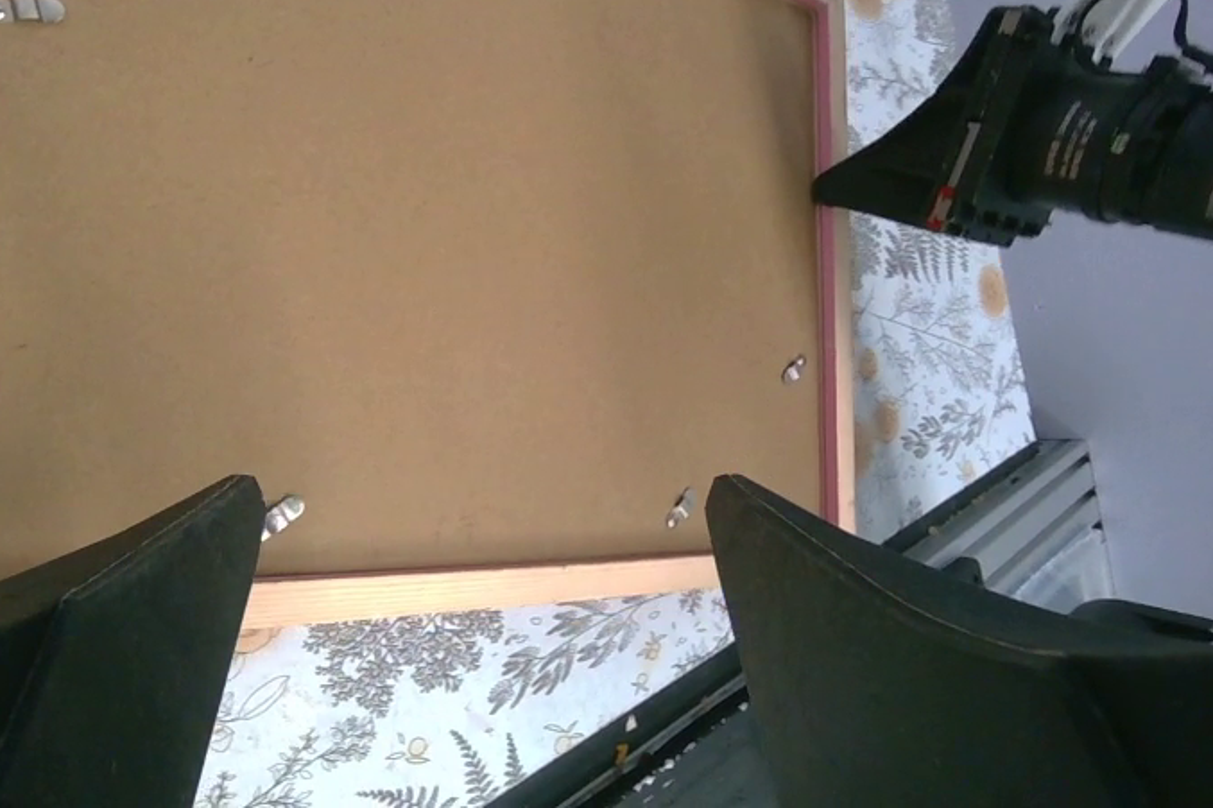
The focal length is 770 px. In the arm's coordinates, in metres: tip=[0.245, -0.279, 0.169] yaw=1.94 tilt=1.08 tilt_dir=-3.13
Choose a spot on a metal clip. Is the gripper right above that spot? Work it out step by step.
Metal clip: pixel (2, 9)
Where the gripper would land: (262, 474)
Error right in the image ≈ -0.088 m
Error up in the image ≈ 0.147 m
Image right, in the arm's axes = (cos(yaw), sin(yaw)) = (cos(1.94), sin(1.94)) = (-0.361, 0.933)
Image up, in the arm's axes = (-sin(yaw), cos(yaw)) = (-0.933, -0.361)
Move = error right · image right + error up · image up = -0.088 · (-0.361, 0.933) + 0.147 · (-0.933, -0.361) = (-0.105, -0.135) m
New position = tip + move = (0.245, -0.279) + (-0.105, -0.135) = (0.140, -0.414) m
Distance to move = √((-0.105)² + (-0.135)²) = 0.171 m
Lined up (within 0.02 m)? 0.171 ≥ 0.02, so no
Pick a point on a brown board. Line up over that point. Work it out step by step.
Brown board: pixel (361, 242)
Where the gripper would land: (262, 474)
Error right in the image ≈ 0.033 m
Error up in the image ≈ 0.089 m
Image right, in the arm's axes = (cos(yaw), sin(yaw)) = (cos(1.94), sin(1.94)) = (-0.361, 0.933)
Image up, in the arm's axes = (-sin(yaw), cos(yaw)) = (-0.933, -0.361)
Move = error right · image right + error up · image up = 0.033 · (-0.361, 0.933) + 0.089 · (-0.933, -0.361) = (-0.095, -0.001) m
New position = tip + move = (0.245, -0.279) + (-0.095, -0.001) = (0.150, -0.280) m
Distance to move = √((-0.095)² + (-0.001)²) = 0.095 m
Already lined up (within 0.02 m)? 0.095 ≥ 0.02, so no
